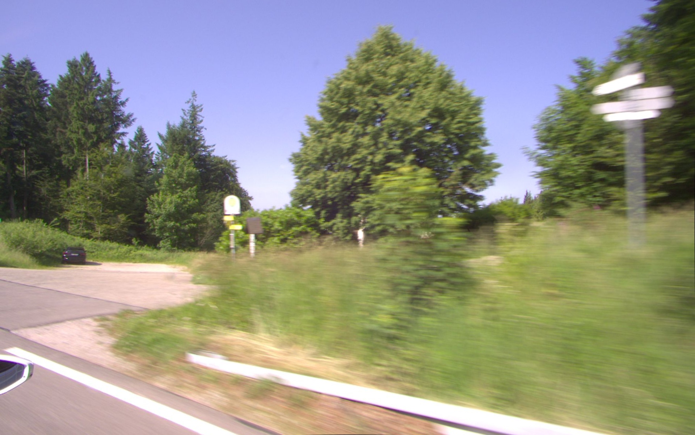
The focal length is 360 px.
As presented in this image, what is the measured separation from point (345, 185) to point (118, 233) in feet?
141

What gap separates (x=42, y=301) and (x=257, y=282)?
5.12m

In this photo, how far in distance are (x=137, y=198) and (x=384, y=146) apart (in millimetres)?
51165

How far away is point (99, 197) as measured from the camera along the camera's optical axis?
46256 millimetres

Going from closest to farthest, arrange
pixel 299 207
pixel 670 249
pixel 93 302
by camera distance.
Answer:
pixel 670 249 < pixel 93 302 < pixel 299 207

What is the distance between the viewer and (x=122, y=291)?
9464 millimetres

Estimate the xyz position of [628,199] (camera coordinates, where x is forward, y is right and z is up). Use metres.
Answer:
(11.04, 8.73, 0.73)

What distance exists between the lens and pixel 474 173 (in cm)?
1795

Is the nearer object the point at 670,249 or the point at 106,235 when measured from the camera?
the point at 670,249

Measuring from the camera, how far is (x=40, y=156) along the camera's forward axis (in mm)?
62181

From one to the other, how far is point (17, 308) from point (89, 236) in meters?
47.9

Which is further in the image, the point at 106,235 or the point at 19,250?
the point at 106,235

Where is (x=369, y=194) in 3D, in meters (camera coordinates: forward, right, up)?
(16.37, 1.00, 1.32)

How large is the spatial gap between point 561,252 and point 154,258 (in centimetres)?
4661

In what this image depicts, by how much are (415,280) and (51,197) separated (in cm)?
8258

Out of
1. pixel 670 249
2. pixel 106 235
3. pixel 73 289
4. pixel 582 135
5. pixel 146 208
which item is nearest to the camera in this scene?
pixel 670 249

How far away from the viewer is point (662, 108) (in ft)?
15.7

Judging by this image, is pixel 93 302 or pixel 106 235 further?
pixel 106 235

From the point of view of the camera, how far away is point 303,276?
17.5 feet

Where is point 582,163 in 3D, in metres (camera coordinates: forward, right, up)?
(15.72, 10.35, 2.57)

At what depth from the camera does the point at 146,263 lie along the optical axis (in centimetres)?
3890

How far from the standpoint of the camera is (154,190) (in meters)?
56.4

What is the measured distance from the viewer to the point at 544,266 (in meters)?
4.87
